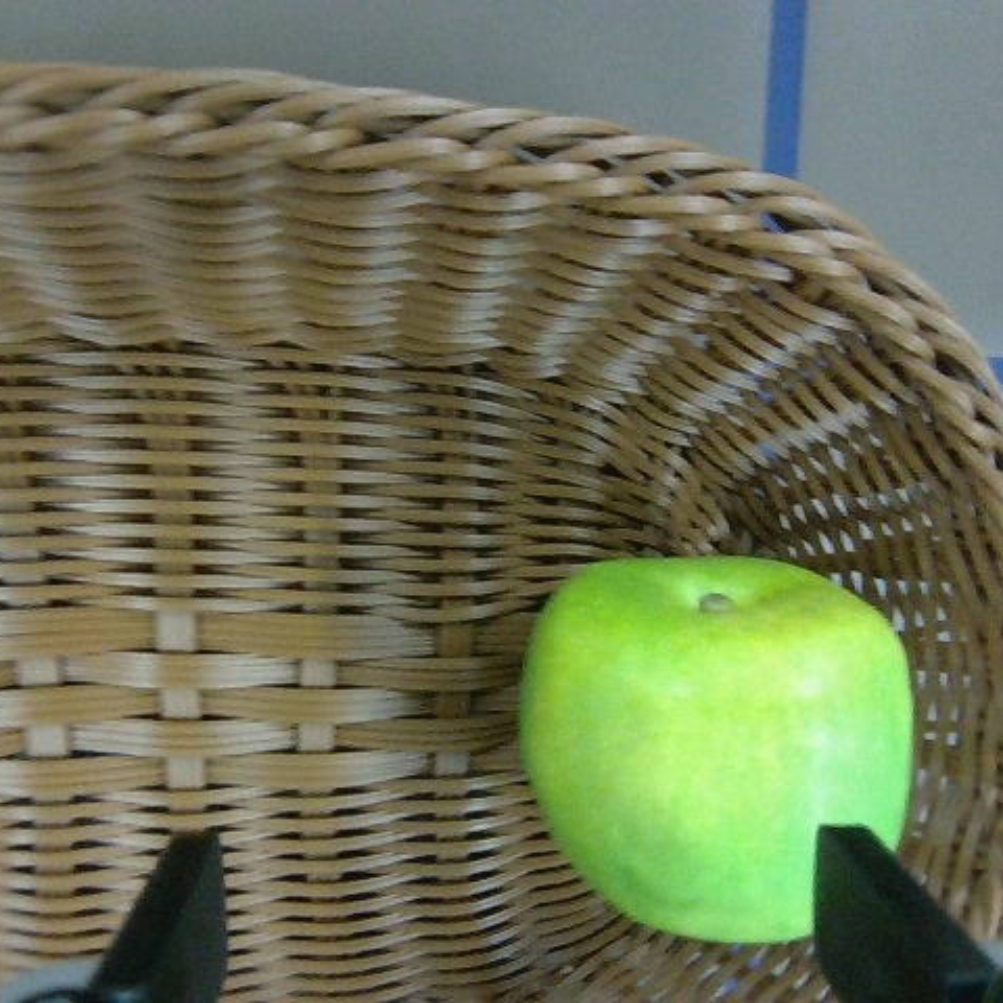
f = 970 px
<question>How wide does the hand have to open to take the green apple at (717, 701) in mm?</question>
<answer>76 mm</answer>
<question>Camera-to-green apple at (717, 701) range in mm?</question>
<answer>181 mm</answer>
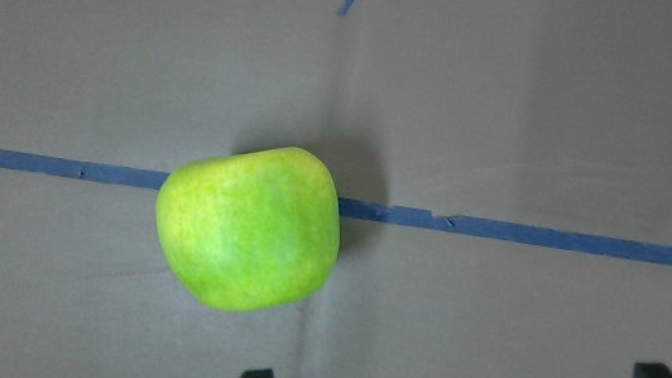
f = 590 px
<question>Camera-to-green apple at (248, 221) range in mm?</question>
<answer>260 mm</answer>
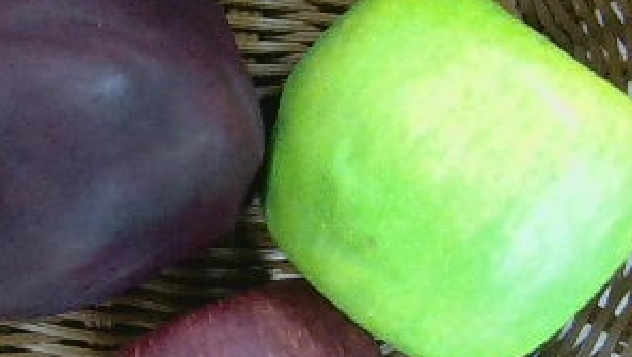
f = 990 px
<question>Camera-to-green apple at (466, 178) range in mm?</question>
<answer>191 mm</answer>
